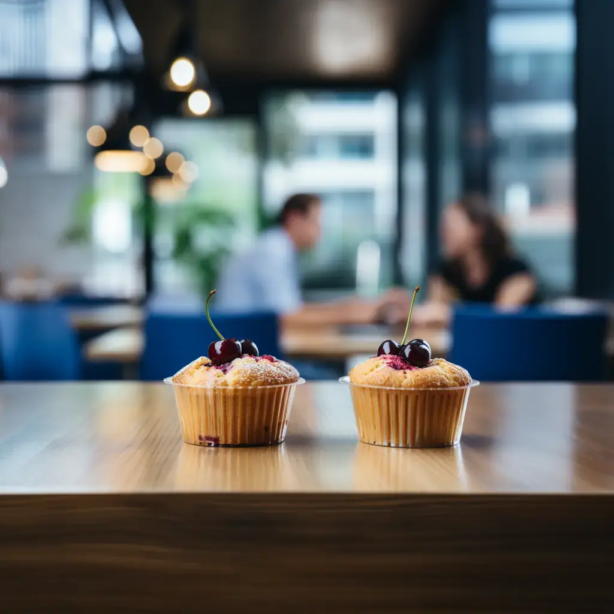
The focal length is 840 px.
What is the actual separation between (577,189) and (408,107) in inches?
150

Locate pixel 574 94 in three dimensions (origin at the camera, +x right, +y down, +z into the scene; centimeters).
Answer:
(151, -121, 473)

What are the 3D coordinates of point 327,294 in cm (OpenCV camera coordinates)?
(21, -13, 870)

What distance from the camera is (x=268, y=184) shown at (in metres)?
8.53

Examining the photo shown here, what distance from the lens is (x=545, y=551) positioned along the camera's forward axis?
733mm

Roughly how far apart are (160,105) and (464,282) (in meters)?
5.20

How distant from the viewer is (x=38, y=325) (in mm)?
3982

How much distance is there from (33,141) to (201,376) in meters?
8.02

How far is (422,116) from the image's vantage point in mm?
7520

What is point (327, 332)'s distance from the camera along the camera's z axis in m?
3.47

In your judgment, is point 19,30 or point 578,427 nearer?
point 578,427

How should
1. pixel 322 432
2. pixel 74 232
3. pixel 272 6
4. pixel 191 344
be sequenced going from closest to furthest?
pixel 322 432 < pixel 191 344 < pixel 272 6 < pixel 74 232

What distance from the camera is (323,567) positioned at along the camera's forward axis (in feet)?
2.40

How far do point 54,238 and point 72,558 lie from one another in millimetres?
7938

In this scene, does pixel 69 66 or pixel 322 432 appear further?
pixel 69 66

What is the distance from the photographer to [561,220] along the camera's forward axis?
16.1ft

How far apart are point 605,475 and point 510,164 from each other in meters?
4.80

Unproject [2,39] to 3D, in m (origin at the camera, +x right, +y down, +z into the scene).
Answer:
(-2.87, -2.52, 7.87)

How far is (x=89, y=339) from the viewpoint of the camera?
501 centimetres

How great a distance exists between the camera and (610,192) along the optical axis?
181 inches

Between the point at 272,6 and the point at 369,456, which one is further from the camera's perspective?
the point at 272,6

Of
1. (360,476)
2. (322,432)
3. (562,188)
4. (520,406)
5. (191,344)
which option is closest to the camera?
(360,476)

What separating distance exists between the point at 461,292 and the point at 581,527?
12.1 ft
